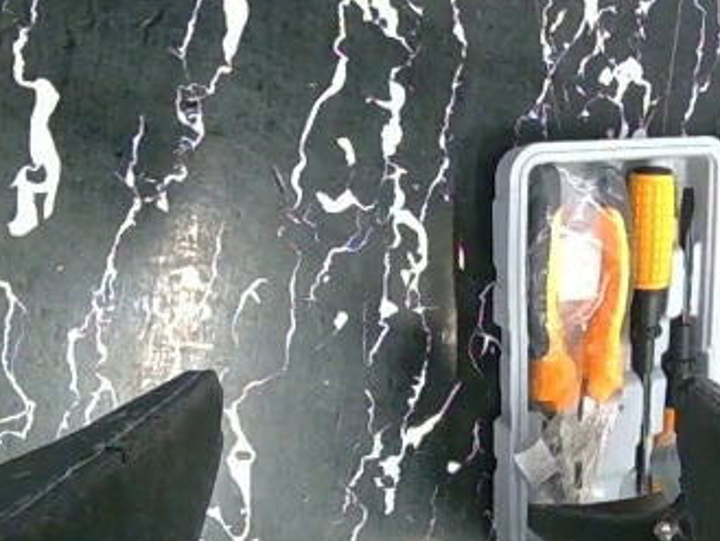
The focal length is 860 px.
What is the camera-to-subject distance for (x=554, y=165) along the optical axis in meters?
0.36

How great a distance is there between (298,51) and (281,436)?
151 mm

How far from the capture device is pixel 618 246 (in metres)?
0.37

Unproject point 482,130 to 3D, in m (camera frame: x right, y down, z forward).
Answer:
(0.052, -0.060, 0.361)

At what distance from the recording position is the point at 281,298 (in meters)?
0.34

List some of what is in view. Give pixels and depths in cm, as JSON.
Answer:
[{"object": "screwdriver", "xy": [648, 237], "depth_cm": 37.6}, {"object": "case", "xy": [517, 408], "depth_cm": 36.4}]

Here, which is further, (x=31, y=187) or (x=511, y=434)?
(x=511, y=434)

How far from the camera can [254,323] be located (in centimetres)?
33.7

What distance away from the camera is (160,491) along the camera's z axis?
0.12 meters

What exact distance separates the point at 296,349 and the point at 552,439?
12.3 cm

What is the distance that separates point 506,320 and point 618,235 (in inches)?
2.49

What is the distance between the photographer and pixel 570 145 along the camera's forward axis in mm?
352

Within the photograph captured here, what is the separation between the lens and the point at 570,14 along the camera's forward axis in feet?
1.21

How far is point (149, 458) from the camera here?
117 millimetres

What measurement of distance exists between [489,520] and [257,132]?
8.18 inches

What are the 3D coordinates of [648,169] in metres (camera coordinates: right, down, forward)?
(0.133, -0.046, 0.382)

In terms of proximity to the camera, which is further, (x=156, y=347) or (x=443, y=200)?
(x=443, y=200)

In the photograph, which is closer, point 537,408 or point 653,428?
point 537,408
